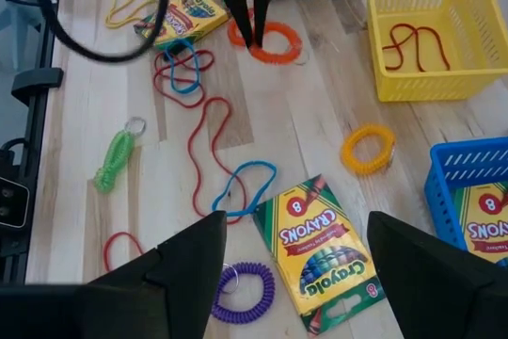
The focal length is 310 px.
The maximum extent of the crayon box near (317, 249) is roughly 11.5 cm.
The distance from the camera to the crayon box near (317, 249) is 25.4 cm.
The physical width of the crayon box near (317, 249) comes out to 7.2 cm.
